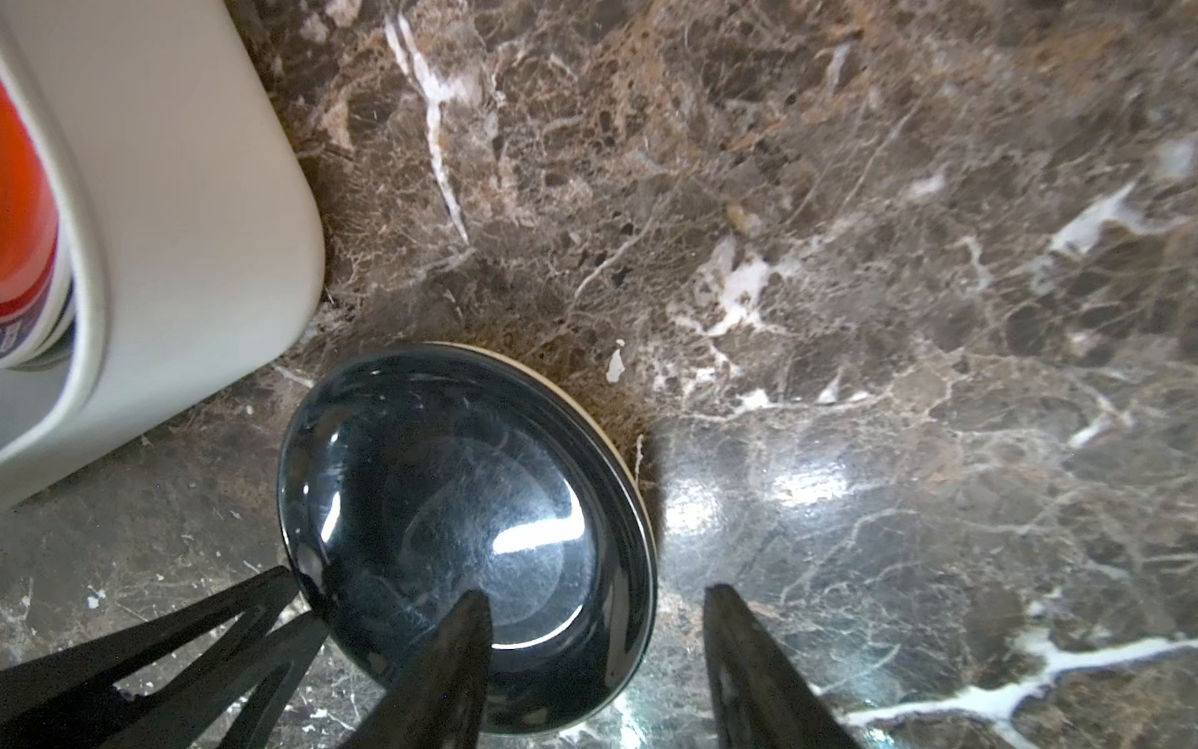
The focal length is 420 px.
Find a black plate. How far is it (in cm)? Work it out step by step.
Location: (455, 482)
Opposite edges: (343, 367), (597, 708)
Span in pixels = √((597 - 343)² + (708 - 367)²) = 425 px
Actual span ≈ 14.2 cm
Distance from the camera = focal length × actual span / span in pixels = 420 × 14.2 / 425 = 14.0 cm
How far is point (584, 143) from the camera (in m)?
0.134
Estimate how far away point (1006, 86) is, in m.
0.109
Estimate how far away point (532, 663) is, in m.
0.162
